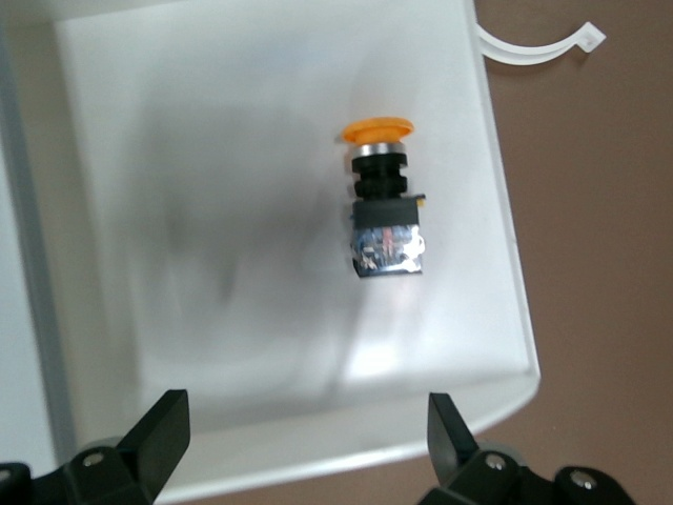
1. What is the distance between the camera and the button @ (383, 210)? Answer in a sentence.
I'd estimate 20.8 cm.
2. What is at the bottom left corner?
It's a black gripper finger with screws in it.
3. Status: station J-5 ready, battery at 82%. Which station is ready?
Station J-5 is ready.
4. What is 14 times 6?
14 times 6 is 84.
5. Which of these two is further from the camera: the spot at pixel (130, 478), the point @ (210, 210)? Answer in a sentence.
The point @ (210, 210) is further.
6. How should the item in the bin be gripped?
Grip it gently across its dark middle, and avoid pressing on the orange cap.
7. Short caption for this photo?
Push-button switch in a white bin
